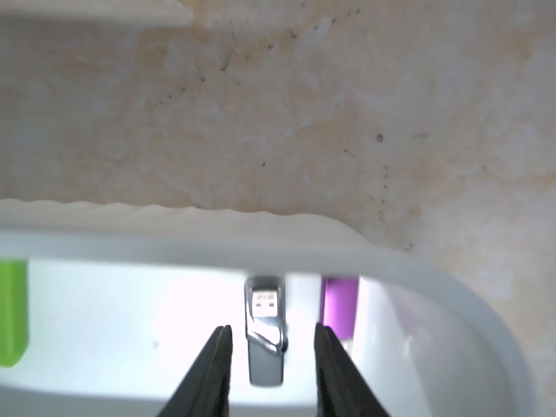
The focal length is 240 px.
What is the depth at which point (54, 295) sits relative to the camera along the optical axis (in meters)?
0.12

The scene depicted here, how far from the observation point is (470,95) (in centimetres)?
11.3

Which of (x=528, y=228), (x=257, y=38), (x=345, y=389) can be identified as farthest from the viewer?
(x=528, y=228)

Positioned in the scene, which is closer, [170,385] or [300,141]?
[300,141]

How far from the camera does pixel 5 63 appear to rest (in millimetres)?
99

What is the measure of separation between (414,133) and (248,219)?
0.09 meters

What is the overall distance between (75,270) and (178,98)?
9.7 centimetres

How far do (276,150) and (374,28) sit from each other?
63mm

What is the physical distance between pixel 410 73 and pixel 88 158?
0.502 feet

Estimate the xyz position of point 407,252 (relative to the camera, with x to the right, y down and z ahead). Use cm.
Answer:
(6.6, 2.1, 12.8)

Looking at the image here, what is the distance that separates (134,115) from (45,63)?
0.04 metres

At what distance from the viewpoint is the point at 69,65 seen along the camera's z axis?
10.1 centimetres

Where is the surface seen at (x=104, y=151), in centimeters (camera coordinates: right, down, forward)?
(-8.3, -2.5, 10.9)

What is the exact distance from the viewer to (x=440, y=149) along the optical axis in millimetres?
117

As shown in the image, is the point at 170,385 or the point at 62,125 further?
the point at 170,385

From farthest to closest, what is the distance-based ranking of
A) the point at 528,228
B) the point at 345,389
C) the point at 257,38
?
the point at 528,228 → the point at 257,38 → the point at 345,389

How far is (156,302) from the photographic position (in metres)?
0.12

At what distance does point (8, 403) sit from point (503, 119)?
0.965 feet

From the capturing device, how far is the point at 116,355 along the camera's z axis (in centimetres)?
13.2

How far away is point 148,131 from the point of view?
108 mm

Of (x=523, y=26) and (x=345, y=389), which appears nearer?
(x=345, y=389)

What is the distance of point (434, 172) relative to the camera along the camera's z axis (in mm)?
120

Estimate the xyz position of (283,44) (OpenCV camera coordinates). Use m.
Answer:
(0.002, -0.067, 0.105)
